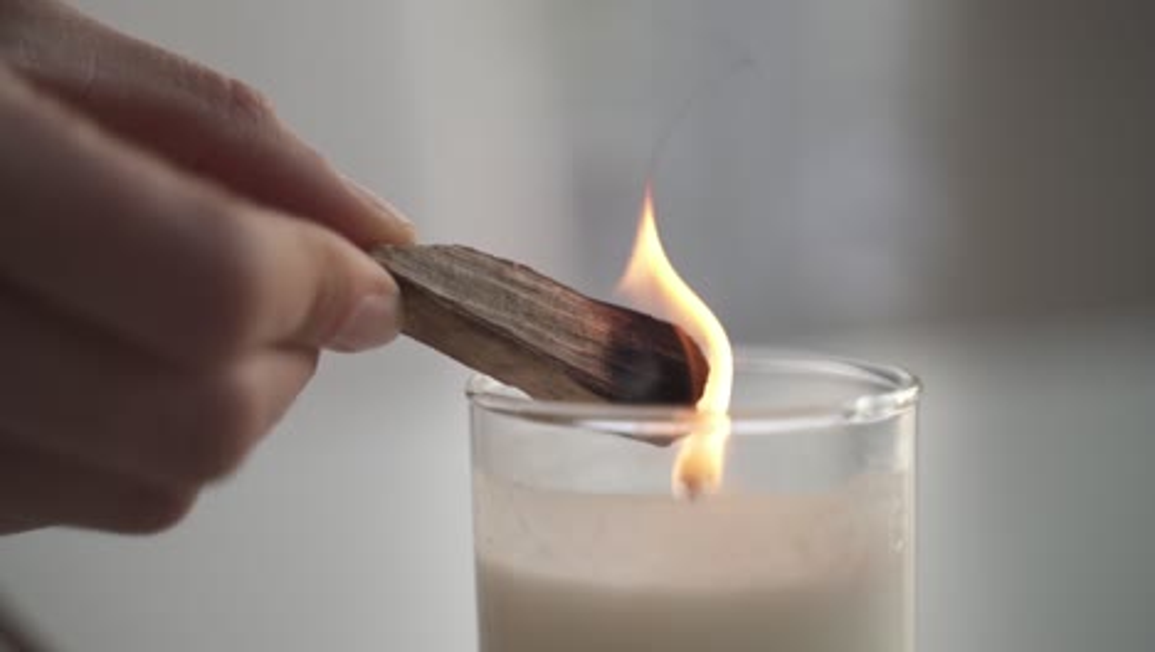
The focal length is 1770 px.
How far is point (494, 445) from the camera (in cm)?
28.1
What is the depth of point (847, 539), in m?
0.27
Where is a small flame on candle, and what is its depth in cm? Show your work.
Pixel: (704, 332)
Edge pixels: (647, 183), (719, 485)
Apparent size = sqrt((719 - 647)**2 + (485 - 183)**2) = 310 px
Physical size ~ 5.2 cm
Distance from the camera = focal length * physical size / apparent size = 1770 * 5.2 / 310 = 29.7 cm
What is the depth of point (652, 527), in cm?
26.3
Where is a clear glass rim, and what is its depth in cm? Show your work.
Pixel: (739, 418)
Edge pixels: (472, 403), (916, 388)
Apparent size = sqrt((916 - 472)**2 + (403 - 388)**2) = 444 px
Physical size ~ 6.7 cm
Distance from the camera = focal length * physical size / apparent size = 1770 * 6.7 / 444 = 26.7 cm
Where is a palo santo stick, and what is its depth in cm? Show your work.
Pixel: (539, 329)
Edge pixels: (373, 255), (702, 386)
Apparent size = sqrt((702 - 373)**2 + (386 - 255)**2) = 354 px
Physical size ~ 5.5 cm
Distance from the camera = focal length * physical size / apparent size = 1770 * 5.5 / 354 = 27.5 cm
